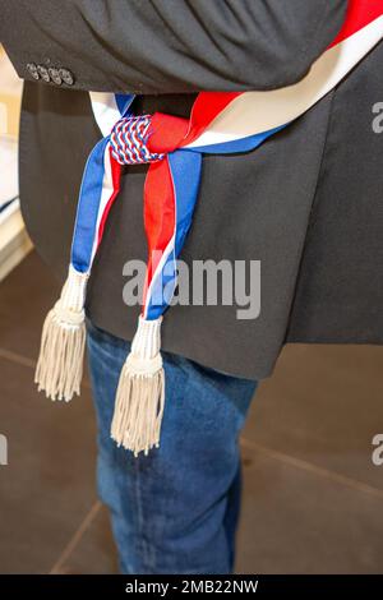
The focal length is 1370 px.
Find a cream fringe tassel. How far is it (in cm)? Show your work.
Location: (141, 392)
Opposite edges: (134, 455), (150, 321)
Apparent size = sqrt((150 - 134)**2 + (455 - 321)**2) = 135 px
True size ~ 13.6 cm
Distance from the camera = focal length * true size / apparent size = 1370 * 13.6 / 135 = 138.0 cm
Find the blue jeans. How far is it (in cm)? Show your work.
Location: (172, 474)
Opposite edges: (162, 354), (188, 573)
Apparent size = sqrt((188 - 162)**2 + (573 - 354)**2) = 221 px
True size ~ 24.9 cm
Distance from the camera = focal length * true size / apparent size = 1370 * 24.9 / 221 = 154.4 cm
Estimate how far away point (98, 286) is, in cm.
141.1
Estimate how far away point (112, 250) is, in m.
1.38
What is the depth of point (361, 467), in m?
2.18
